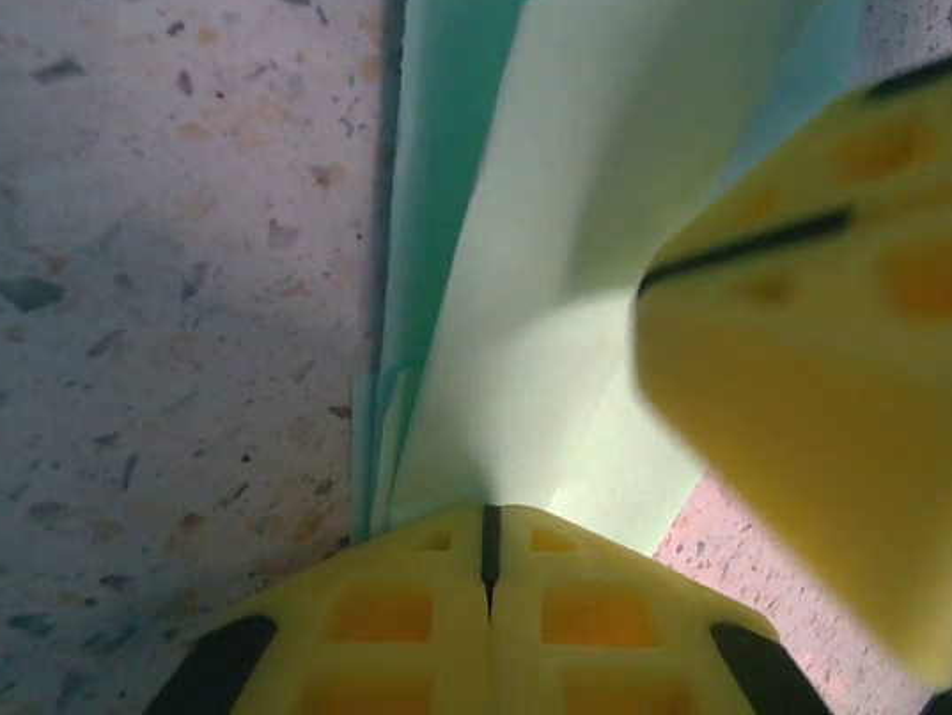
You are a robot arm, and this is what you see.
Horizontally, the paper seen at (649,57) is offset from the gripper to the right.
In the gripper's camera frame, the direction toward the paper seen at (649,57) is up.
Measured along the approach axis, the fingertips are short of the paper seen at (649,57) by 2.9 cm.
